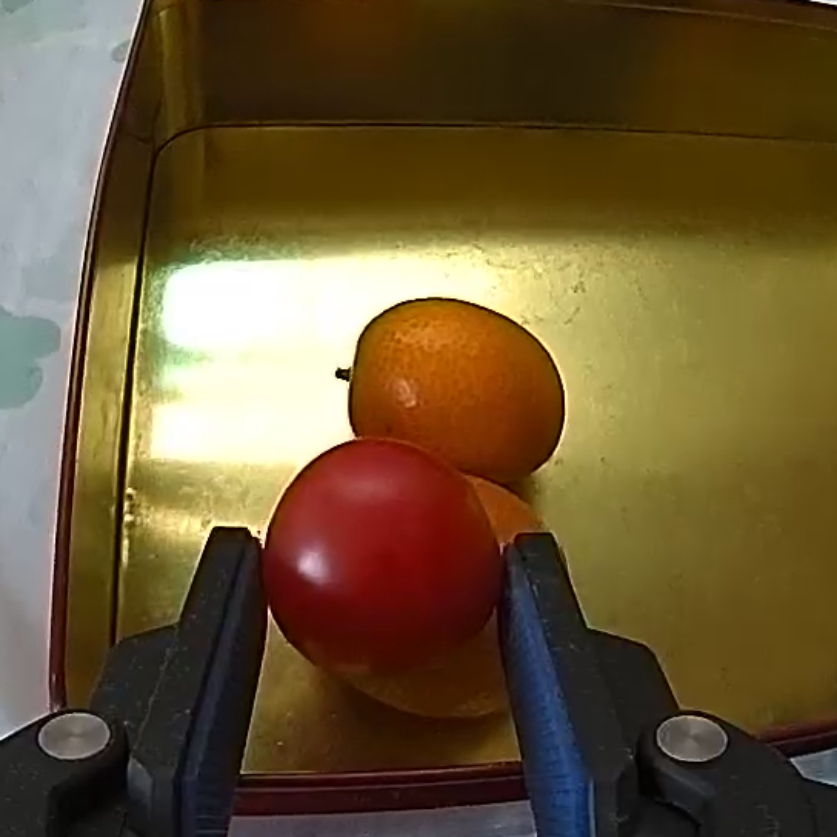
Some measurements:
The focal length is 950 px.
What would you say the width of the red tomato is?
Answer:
2.9 cm
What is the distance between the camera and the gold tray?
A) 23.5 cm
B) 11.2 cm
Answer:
A
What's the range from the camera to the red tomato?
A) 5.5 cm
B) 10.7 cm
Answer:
B
